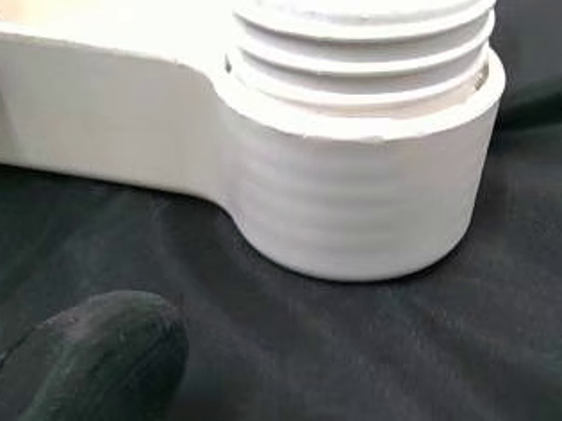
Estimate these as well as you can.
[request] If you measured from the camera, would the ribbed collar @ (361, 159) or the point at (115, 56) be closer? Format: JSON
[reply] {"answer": "ribbed collar @ (361, 159)"}
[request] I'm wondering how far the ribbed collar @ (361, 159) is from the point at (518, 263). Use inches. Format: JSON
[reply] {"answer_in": 1.8}
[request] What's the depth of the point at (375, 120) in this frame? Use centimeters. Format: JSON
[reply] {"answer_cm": 11.4}
